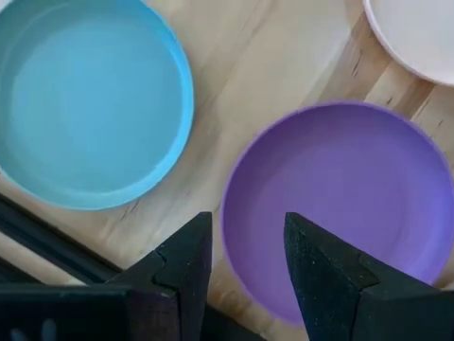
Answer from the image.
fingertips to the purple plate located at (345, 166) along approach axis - 16.2 centimetres.
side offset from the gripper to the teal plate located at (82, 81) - Left 13.4 centimetres.
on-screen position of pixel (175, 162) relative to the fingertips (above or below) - Above.
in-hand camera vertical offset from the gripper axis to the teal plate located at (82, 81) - Up 3.9 centimetres.
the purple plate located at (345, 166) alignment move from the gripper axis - Right 9.7 centimetres; down 3.2 centimetres.
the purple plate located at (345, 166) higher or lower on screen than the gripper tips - Higher.
